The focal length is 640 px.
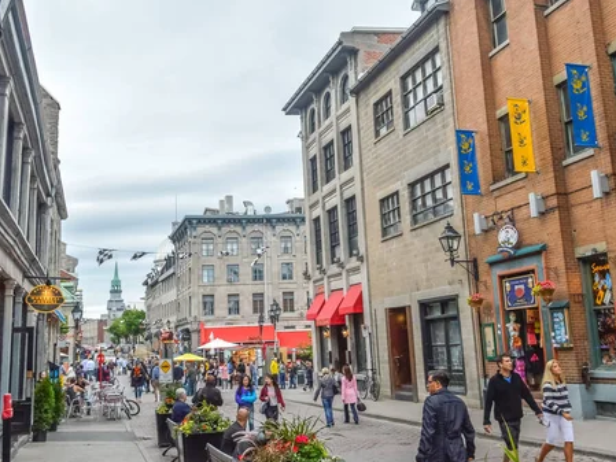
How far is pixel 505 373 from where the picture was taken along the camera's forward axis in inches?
382

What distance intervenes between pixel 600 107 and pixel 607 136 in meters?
0.75

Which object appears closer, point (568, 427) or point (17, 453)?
point (568, 427)

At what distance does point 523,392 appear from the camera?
9.76 m

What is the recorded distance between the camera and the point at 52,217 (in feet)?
91.2

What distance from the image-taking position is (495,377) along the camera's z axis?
963 centimetres

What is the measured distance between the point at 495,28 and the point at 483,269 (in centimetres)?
707

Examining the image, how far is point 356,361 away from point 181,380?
15.3 meters

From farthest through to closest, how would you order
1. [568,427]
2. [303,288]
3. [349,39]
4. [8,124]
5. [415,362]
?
[303,288] → [349,39] → [415,362] → [8,124] → [568,427]

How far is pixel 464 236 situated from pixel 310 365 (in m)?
18.4

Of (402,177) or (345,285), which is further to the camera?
(345,285)

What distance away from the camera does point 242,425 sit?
389 inches

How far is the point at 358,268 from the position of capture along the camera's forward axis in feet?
87.0

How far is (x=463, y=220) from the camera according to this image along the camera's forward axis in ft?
63.6

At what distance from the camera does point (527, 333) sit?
55.4 ft

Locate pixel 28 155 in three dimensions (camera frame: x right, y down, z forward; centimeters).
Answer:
(-706, -190, 1628)

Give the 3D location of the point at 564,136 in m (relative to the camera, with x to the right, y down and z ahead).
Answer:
(6.38, -2.35, 15.96)

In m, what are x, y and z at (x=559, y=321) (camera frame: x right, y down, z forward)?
(5.96, 2.15, 15.23)

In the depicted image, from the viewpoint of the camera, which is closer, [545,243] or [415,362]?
[545,243]

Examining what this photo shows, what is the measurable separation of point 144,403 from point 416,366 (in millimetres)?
14855

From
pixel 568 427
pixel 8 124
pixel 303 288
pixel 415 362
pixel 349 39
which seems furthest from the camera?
pixel 303 288

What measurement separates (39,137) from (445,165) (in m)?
12.0

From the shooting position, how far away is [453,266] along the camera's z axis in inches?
771
